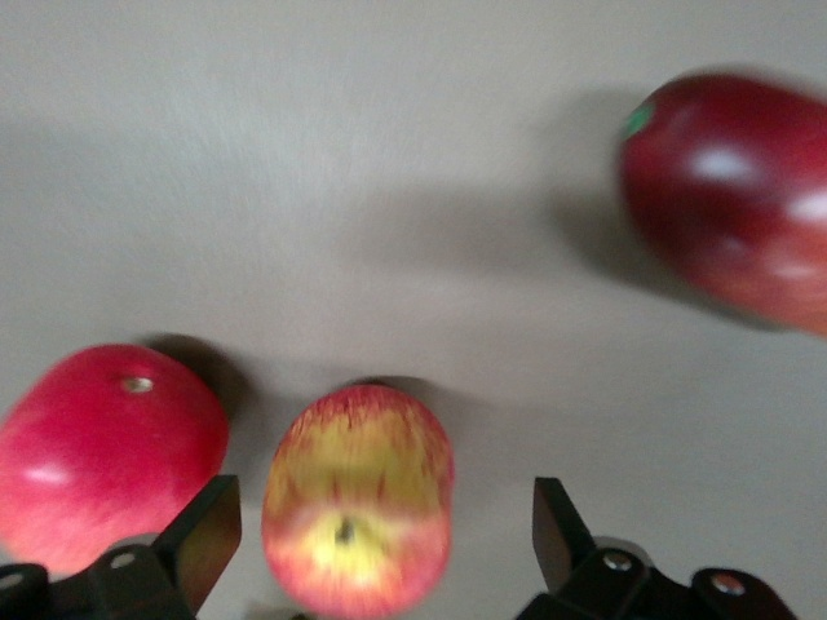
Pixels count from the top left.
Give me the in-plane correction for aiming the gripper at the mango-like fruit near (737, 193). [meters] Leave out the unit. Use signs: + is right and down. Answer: 0.097, -0.098
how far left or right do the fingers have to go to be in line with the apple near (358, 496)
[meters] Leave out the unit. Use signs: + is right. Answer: -0.008
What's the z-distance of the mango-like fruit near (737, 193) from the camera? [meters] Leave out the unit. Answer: 0.135
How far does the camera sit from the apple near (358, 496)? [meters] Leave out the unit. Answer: 0.152
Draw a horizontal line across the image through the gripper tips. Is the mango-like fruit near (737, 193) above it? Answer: yes
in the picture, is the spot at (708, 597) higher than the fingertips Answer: no
